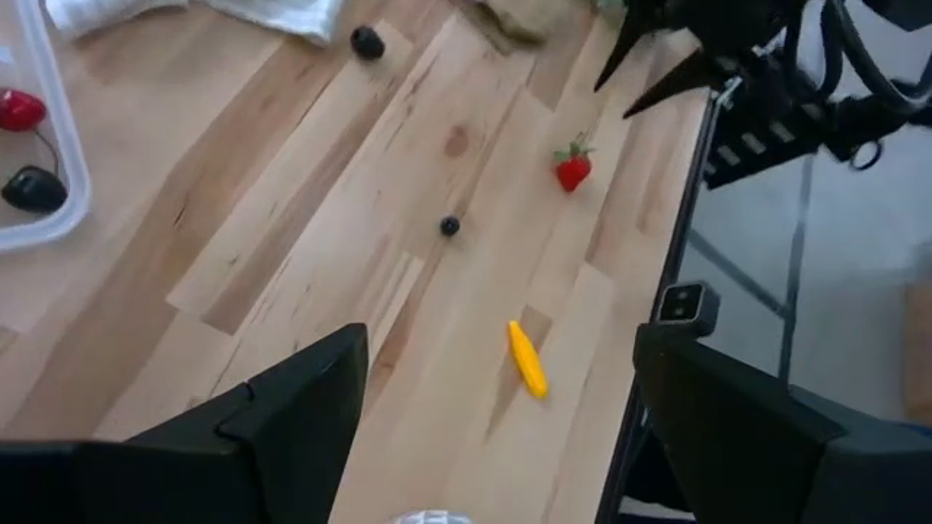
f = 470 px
What lateral offset separates the red toy strawberry seen at (574,166) from the gripper's fingertips? Answer in a sentence.
=> The off-center distance of the red toy strawberry seen at (574,166) from the gripper centerline is 8.7 centimetres right.
How far does the TCP still need to travel forward to reach the level of the red toy strawberry seen at (574,166)? Answer in a sentence.
=> Projected onto the approach axis, the distance from the fingertips to the red toy strawberry seen at (574,166) comes to 35.1 centimetres.
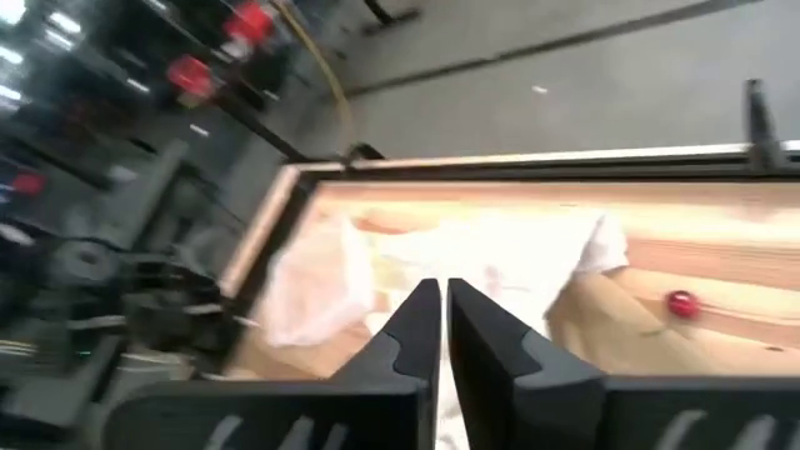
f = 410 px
What lateral offset separates the small red berry seen at (681,301) from the gripper's fingertips? Answer in a sentence.
=> The off-center distance of the small red berry seen at (681,301) from the gripper centerline is 21.8 centimetres right.
How far does the TCP still need to travel forward to reach the level of the small red berry seen at (681,301)? Answer in a sentence.
=> Projected onto the approach axis, the distance from the fingertips to the small red berry seen at (681,301) comes to 19.7 centimetres.
